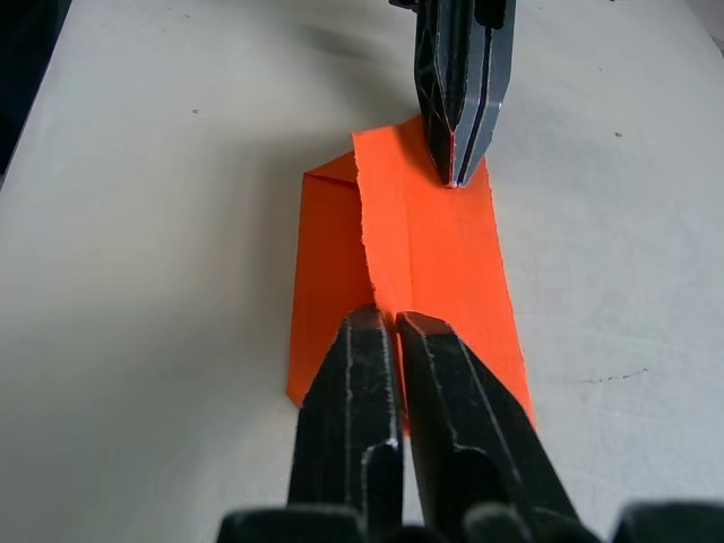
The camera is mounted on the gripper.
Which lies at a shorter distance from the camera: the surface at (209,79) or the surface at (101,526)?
The surface at (101,526)
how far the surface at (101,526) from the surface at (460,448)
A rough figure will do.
About 74 mm
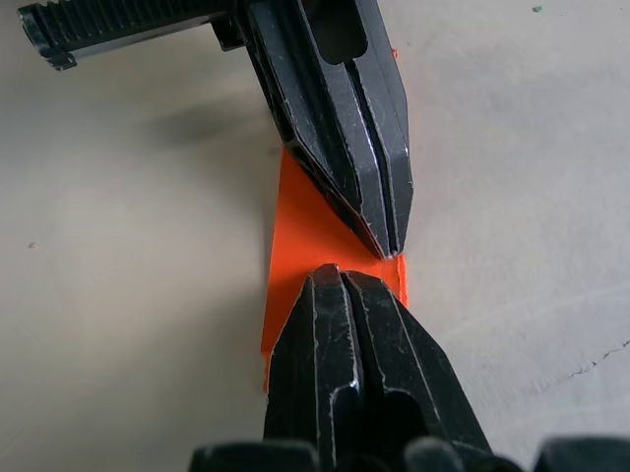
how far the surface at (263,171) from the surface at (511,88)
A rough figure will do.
About 96 mm
